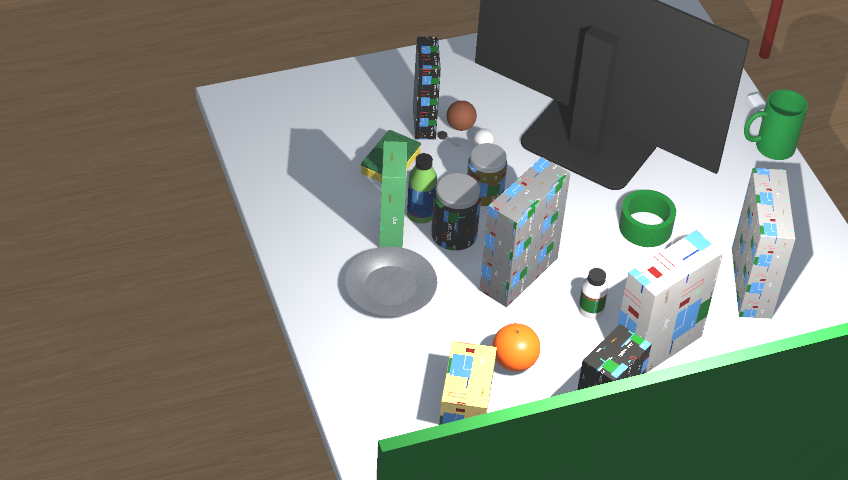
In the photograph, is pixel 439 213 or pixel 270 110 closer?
pixel 439 213

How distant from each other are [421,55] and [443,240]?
34.9cm

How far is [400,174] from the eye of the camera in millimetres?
3026

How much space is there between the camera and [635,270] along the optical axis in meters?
2.86

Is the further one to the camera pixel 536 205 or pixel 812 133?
pixel 812 133

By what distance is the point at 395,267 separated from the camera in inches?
122.86

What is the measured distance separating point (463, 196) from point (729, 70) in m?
0.50

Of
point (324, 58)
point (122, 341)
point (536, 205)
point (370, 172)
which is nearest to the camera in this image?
point (536, 205)

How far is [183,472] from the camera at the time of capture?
367.5cm

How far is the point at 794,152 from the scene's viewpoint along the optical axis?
3360mm

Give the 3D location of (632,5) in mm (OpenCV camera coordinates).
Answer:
(357, -402, 3073)

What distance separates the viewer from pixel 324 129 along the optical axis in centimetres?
334.8

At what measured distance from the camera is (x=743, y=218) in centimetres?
309.5

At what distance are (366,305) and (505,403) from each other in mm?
300

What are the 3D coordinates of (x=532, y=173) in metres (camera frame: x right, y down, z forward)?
(0.181, -0.111, 2.993)

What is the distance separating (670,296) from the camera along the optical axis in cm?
286.4

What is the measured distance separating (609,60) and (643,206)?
0.910 ft
